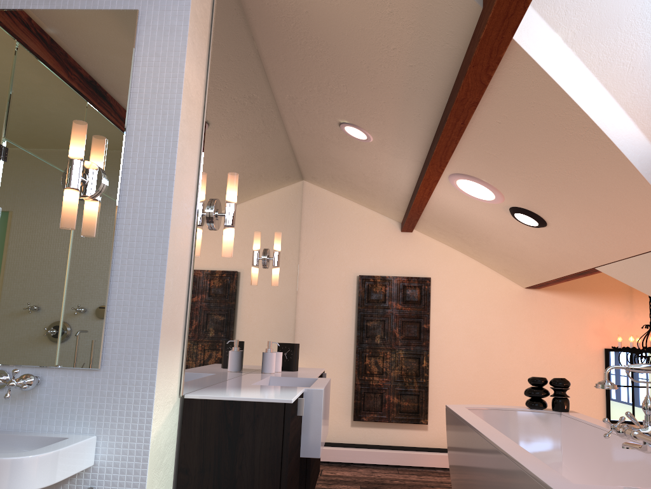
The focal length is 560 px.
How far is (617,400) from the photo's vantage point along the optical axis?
488cm

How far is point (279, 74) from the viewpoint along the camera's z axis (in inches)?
123

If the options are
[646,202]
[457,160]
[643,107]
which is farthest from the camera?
[457,160]

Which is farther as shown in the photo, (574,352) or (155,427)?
(574,352)

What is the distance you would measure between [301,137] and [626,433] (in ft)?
9.63

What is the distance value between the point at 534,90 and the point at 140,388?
1736mm

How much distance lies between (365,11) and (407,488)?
3.25 m

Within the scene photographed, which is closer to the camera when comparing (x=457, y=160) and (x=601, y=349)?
(x=457, y=160)

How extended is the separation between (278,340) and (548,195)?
2084 millimetres

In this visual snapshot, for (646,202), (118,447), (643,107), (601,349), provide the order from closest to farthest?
(118,447)
(643,107)
(646,202)
(601,349)

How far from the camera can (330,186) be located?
5.12 meters

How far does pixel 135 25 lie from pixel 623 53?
176 centimetres

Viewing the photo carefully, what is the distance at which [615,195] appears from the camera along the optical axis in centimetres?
254

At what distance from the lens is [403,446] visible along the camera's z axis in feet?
16.2

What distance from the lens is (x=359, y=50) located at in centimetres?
247

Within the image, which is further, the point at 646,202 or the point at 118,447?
the point at 646,202

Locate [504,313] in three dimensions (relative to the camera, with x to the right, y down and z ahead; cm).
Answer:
(160, 41, 503)

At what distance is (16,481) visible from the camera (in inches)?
52.8

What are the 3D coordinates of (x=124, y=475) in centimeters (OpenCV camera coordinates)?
(-58, 61, 164)

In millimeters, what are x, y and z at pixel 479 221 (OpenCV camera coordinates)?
(1087, -319, 3987)

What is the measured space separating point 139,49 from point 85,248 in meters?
0.68

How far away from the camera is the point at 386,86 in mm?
2669

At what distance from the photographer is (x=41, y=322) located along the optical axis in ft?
5.53
